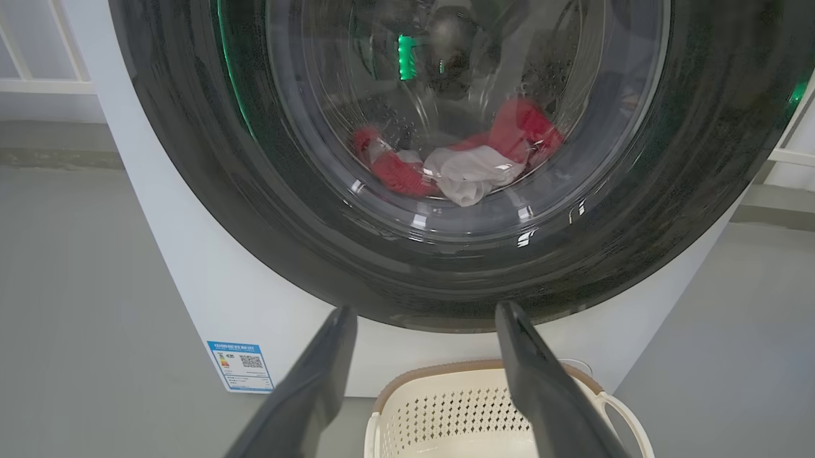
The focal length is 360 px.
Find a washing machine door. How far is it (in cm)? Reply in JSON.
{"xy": [697, 181], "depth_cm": 27.9}
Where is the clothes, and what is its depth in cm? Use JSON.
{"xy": [399, 174], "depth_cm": 40.2}
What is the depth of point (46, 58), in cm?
84.2
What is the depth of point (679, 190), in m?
0.28
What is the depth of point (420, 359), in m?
0.47
